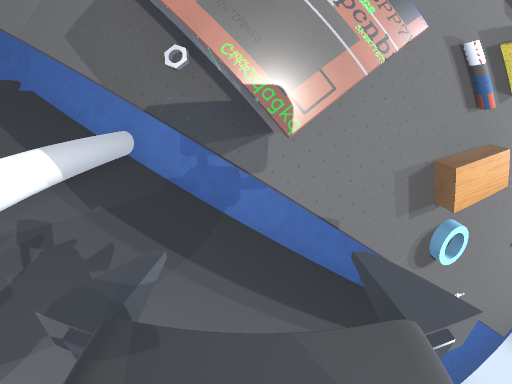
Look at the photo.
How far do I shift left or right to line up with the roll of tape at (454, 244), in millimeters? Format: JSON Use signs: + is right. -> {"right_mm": 226}
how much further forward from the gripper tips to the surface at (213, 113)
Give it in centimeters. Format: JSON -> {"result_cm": 7.7}
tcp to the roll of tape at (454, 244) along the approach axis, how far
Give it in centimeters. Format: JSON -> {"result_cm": 8.4}
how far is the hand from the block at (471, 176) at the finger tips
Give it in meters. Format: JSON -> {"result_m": 0.206}
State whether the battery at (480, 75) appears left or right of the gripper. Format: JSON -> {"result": "right"}
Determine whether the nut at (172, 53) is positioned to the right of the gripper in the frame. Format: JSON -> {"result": false}
